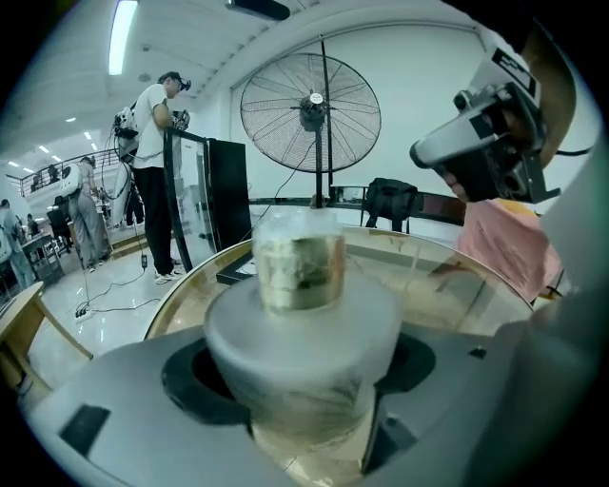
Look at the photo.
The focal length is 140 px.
Between the standing fan located at (310, 113) and the point at (211, 145), what's the distance?
Roughly 0.819 meters in a straight line.
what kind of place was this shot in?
a bright indoor workspace
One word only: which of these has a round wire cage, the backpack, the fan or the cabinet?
Fan
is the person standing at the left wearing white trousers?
No, they're black
For this photo, is the point at (408, 163) or the standing fan located at (310, 113) closer to the camera?
The standing fan located at (310, 113) is closer.
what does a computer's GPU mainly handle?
graphics and parallel computation
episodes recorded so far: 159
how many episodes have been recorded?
159 episodes
